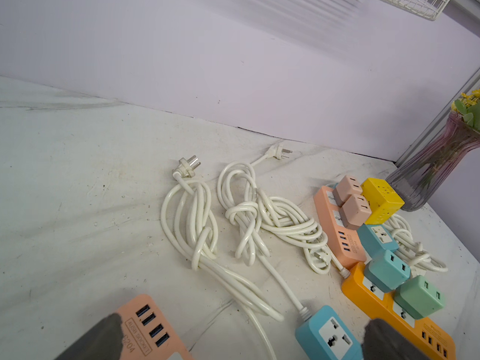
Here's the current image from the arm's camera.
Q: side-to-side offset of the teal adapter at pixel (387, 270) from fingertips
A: 201 mm right, roughly.
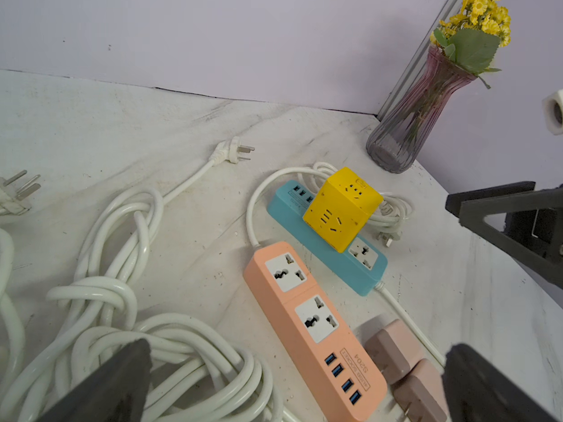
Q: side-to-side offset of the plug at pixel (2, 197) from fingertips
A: 231 mm left, roughly.
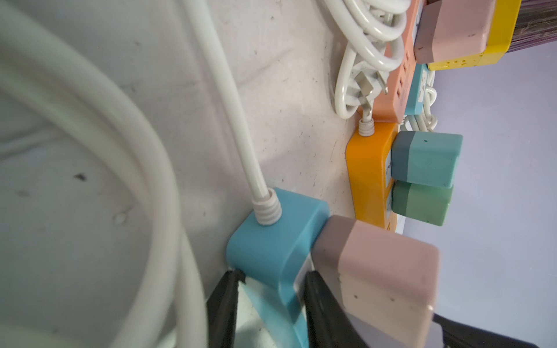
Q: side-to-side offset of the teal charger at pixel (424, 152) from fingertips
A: 125 mm right, roughly.
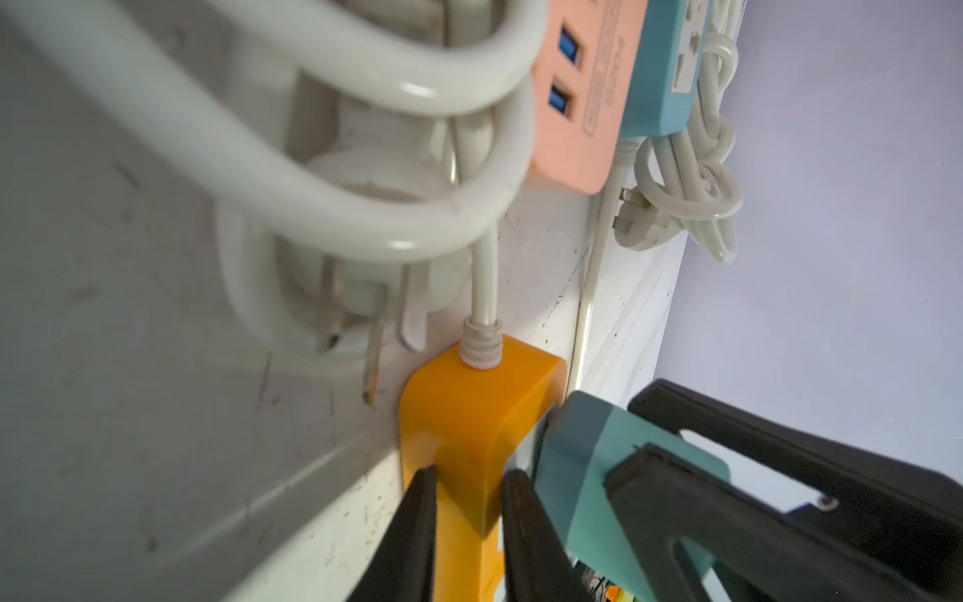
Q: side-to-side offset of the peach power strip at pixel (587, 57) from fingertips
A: 24 mm right, roughly.
